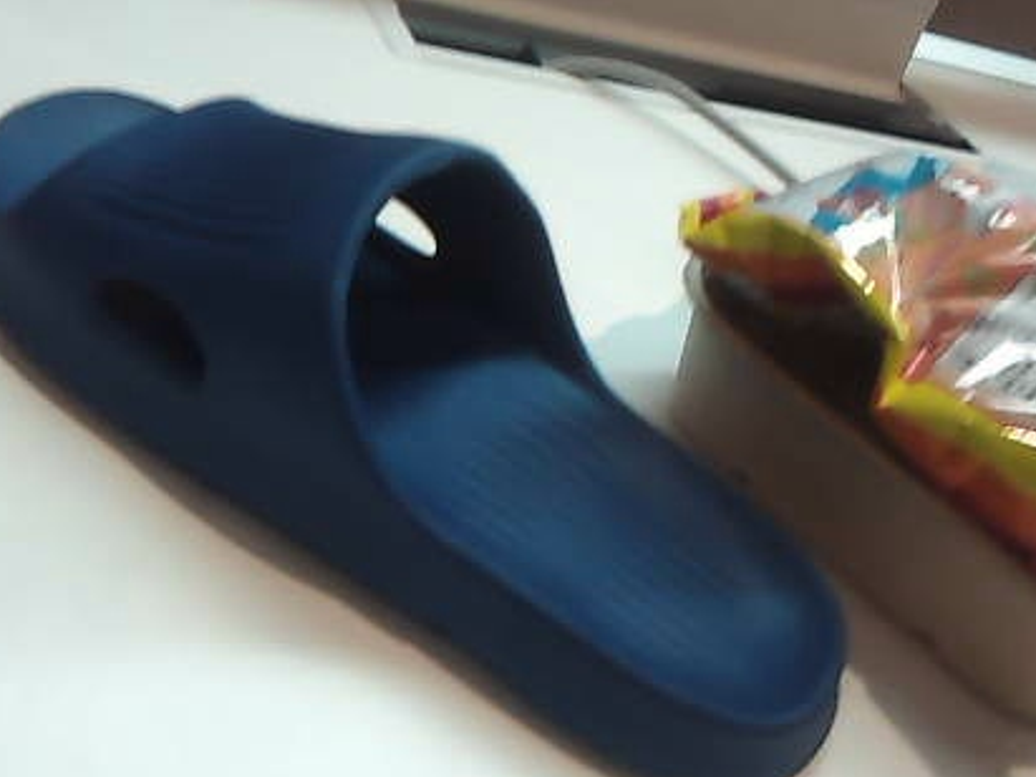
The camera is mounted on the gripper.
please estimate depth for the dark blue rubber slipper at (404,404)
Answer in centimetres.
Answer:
29.1 centimetres
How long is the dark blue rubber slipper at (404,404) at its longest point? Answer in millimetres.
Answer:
266 millimetres
